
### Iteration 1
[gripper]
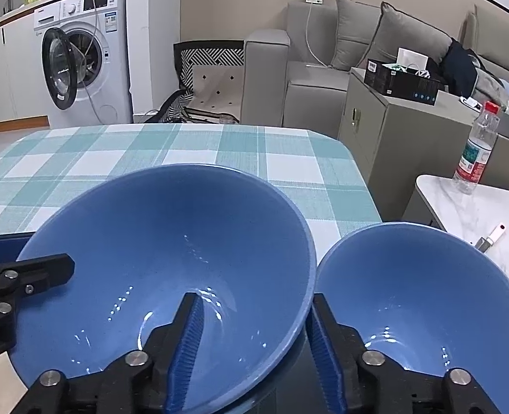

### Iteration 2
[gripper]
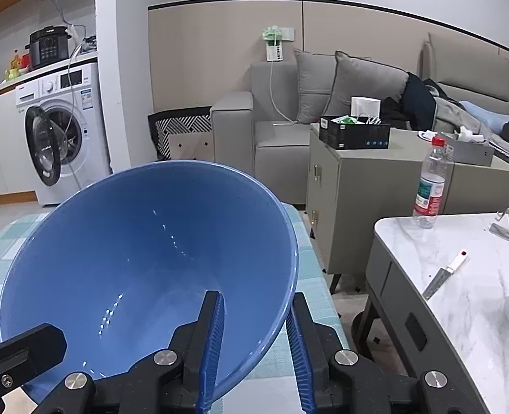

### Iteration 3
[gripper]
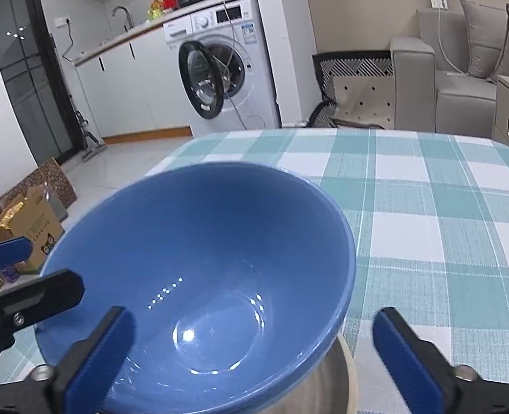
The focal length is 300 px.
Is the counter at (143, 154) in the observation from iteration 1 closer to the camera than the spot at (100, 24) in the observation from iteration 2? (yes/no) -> yes
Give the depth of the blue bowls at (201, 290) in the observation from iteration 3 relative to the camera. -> approximately 0.200m
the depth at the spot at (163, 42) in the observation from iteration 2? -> approximately 1.765m
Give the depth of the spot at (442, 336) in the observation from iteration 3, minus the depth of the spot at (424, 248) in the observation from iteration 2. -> -0.404m
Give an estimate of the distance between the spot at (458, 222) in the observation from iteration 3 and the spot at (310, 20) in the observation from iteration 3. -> approximately 1.896m
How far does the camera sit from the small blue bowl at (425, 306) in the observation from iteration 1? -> approximately 0.199m
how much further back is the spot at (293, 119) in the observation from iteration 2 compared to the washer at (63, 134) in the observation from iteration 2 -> approximately 0.455m
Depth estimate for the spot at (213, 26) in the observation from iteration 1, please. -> approximately 1.703m
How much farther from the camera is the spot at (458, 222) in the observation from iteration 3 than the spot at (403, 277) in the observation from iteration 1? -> 0.069m
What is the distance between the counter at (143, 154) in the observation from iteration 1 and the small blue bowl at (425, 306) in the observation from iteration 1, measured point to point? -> approximately 0.420m
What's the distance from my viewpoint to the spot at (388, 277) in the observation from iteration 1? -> approximately 0.205m
